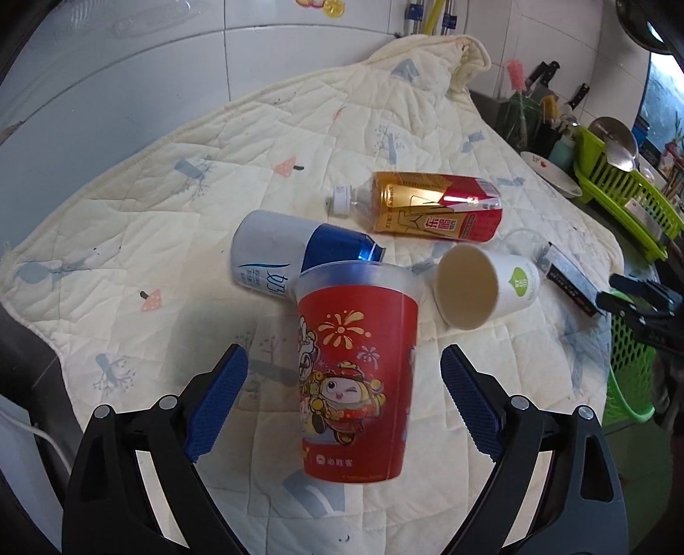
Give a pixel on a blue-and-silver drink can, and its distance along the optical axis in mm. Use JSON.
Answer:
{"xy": [295, 256], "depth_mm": 176}

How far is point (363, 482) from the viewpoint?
10.0 centimetres

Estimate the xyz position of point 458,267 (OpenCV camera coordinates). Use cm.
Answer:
(9.3, -0.8, 19.7)

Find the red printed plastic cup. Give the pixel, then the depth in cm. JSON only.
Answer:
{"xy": [355, 376], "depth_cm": 12.1}

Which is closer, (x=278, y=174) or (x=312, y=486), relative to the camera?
(x=312, y=486)

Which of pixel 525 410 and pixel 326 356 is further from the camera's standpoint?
pixel 326 356

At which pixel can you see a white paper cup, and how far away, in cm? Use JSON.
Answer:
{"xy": [484, 290], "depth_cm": 17.0}

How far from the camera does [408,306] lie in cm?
14.4

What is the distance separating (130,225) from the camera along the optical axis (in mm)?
192

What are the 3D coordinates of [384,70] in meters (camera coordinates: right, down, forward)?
(0.065, -0.321, 0.314)

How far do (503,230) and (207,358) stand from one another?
1.204 ft

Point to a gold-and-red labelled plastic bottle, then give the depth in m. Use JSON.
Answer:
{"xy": [433, 206], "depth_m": 0.240}

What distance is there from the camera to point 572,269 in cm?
24.2

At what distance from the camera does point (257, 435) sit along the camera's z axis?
0.500 ft

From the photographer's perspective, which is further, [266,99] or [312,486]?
[266,99]

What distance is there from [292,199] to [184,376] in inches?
8.21

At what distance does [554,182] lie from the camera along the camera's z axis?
46.3 cm

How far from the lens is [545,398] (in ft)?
0.55

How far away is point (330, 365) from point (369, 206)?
0.18 m

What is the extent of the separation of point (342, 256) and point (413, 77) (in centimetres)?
34.6

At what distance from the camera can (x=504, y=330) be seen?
213mm
